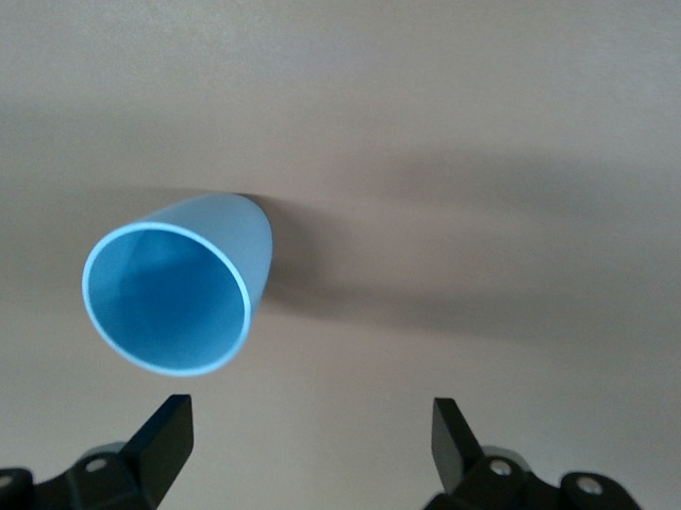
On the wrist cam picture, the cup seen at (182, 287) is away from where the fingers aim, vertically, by 3 cm up.
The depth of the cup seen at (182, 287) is 26 cm.
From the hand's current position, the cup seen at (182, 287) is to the left.
